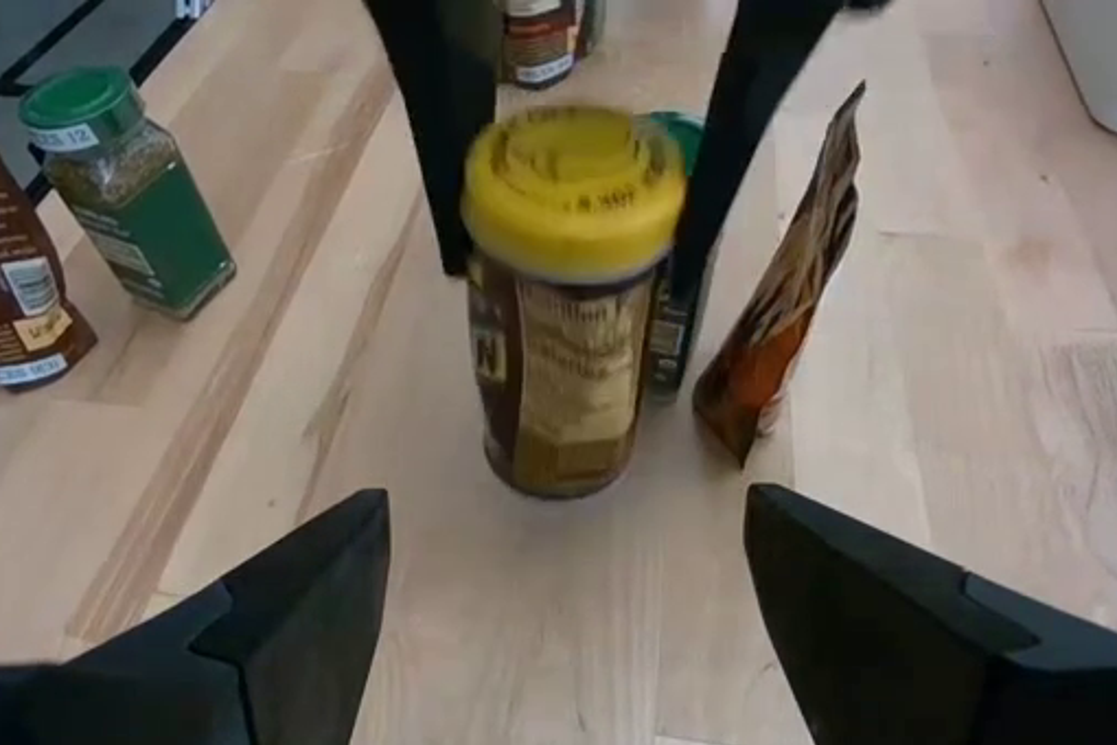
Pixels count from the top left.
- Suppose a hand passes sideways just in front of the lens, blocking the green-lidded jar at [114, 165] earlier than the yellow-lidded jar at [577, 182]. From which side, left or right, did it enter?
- left
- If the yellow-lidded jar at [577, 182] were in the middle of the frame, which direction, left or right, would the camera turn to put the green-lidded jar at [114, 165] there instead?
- left
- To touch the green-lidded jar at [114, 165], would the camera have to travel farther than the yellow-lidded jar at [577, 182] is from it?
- yes
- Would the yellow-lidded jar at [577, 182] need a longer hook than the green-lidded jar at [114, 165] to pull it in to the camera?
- no
